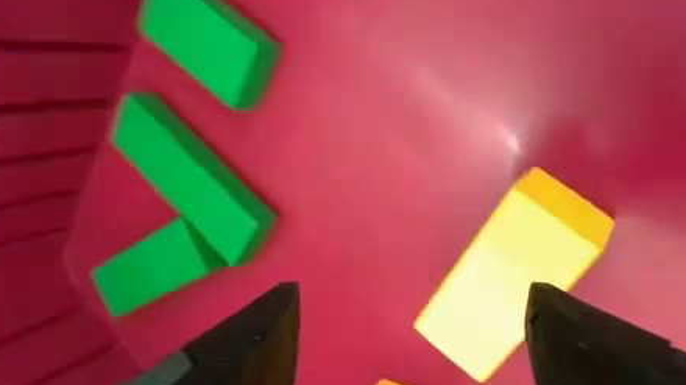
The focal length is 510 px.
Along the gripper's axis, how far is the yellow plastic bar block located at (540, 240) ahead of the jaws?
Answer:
roughly 3.9 centimeters
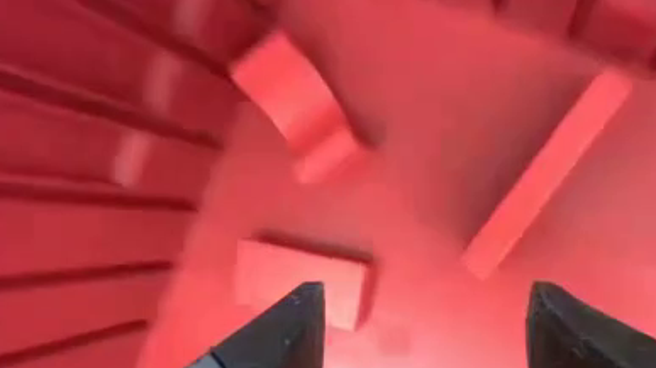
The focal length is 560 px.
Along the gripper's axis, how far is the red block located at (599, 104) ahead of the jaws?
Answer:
roughly 11.0 centimeters
